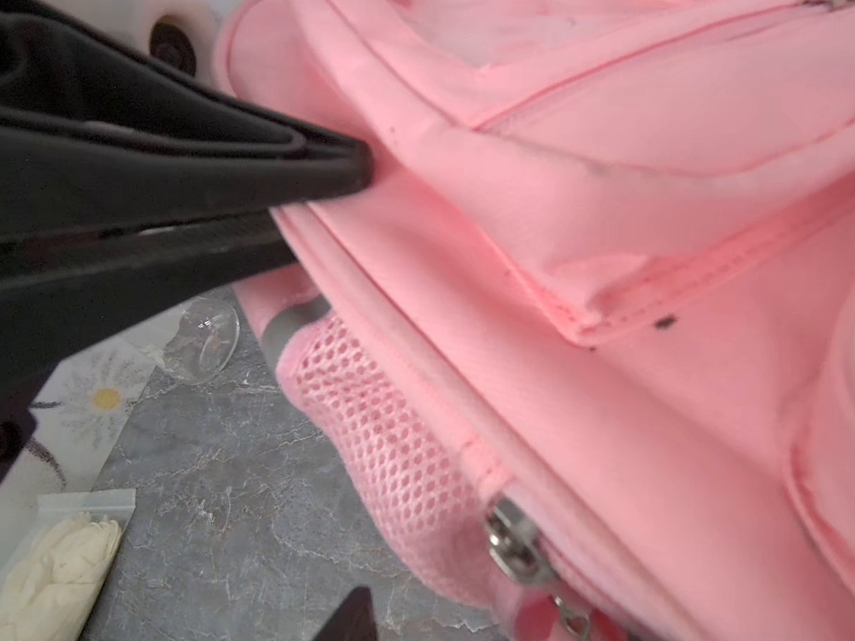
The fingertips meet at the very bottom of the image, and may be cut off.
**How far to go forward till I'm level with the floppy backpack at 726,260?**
About 27 mm.

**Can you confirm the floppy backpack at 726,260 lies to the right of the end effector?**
yes

